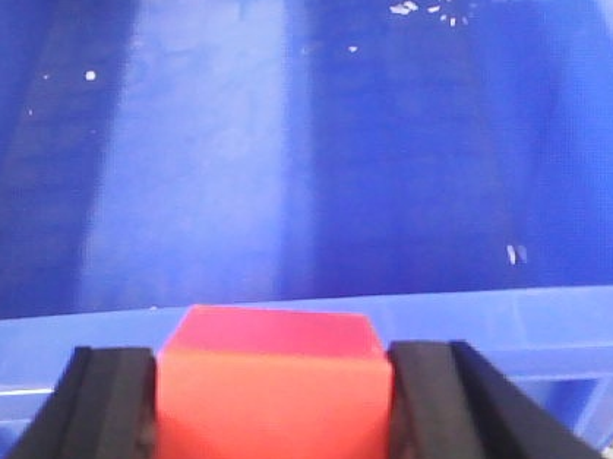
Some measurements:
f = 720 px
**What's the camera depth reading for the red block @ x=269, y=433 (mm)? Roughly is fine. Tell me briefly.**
Roughly 101 millimetres from the viewpoint.

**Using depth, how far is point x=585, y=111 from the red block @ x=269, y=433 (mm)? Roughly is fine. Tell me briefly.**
Estimated: 211 millimetres.

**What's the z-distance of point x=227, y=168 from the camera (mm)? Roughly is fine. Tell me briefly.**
Estimated at 441 millimetres.

